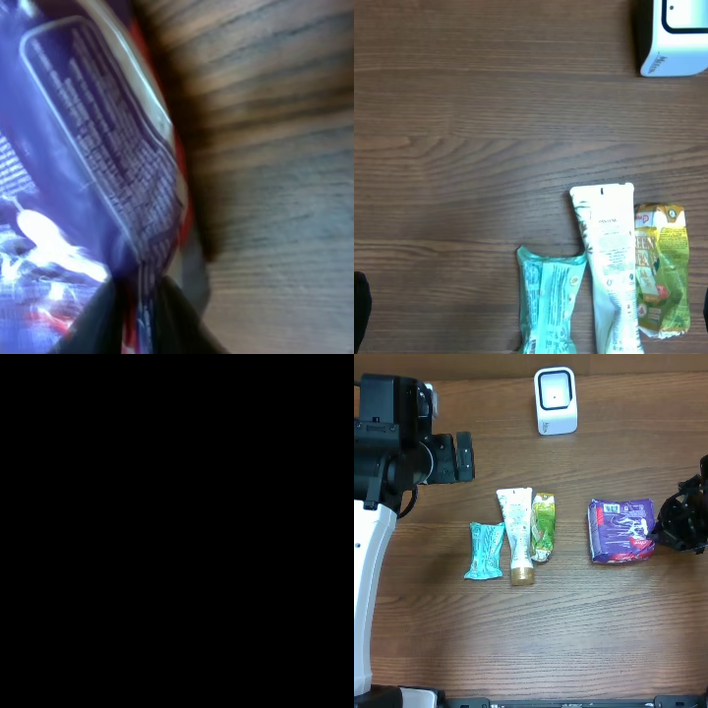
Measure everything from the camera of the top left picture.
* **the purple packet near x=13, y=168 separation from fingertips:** 5.1cm
